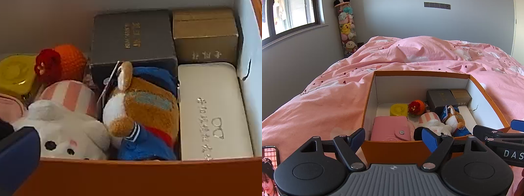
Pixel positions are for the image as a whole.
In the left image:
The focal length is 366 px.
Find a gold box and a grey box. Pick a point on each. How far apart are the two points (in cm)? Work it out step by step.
Gold box: pixel (205, 31), depth ≈ 32.9 cm
Grey box: pixel (133, 36), depth ≈ 32.7 cm
Gap in the image plane ≈ 6.6 cm
Depth gap = 32.9 - 32.7 = 0.2 cm
Total distance = √(gap in the image plane² + depth gap²) = √(6.6² + 0.2²) = 6.6 cm
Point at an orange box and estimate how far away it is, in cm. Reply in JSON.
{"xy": [145, 185], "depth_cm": 17.4}
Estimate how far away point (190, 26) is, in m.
0.336
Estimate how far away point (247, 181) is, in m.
0.174
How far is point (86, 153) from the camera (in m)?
0.235
